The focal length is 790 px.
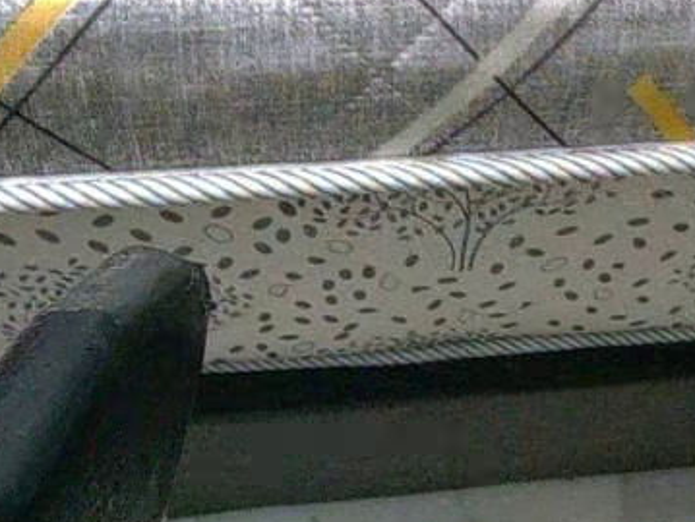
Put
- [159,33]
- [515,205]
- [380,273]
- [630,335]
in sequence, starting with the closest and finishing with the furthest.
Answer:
1. [159,33]
2. [515,205]
3. [380,273]
4. [630,335]

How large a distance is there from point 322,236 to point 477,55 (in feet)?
0.287

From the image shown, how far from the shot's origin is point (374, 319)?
343 mm

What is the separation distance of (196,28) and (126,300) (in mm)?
165

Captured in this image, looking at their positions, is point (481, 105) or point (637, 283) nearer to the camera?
point (481, 105)

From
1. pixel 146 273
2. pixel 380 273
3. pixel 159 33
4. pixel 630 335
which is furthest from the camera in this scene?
pixel 630 335

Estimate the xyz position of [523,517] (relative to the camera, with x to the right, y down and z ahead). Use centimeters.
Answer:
(12.3, 17.8, 54.8)

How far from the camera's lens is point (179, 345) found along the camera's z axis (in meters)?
0.092

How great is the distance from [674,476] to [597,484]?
0.060 meters

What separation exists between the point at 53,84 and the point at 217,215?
6.6cm

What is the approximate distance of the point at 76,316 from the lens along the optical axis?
0.248 ft

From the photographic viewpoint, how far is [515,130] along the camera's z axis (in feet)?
0.828

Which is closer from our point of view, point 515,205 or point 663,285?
point 515,205

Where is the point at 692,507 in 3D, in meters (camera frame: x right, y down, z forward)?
(0.247, 0.176, 0.554)

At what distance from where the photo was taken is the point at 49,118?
0.238 meters

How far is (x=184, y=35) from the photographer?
22.9cm

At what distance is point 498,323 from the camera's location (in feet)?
1.167

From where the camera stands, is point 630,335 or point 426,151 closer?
point 426,151

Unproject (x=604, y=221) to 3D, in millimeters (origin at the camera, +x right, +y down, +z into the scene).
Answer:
(94, -14, 282)

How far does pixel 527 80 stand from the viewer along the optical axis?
9.47 inches

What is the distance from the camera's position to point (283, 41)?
0.231 meters

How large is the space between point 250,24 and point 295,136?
37mm

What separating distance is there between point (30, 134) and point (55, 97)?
0.61 inches
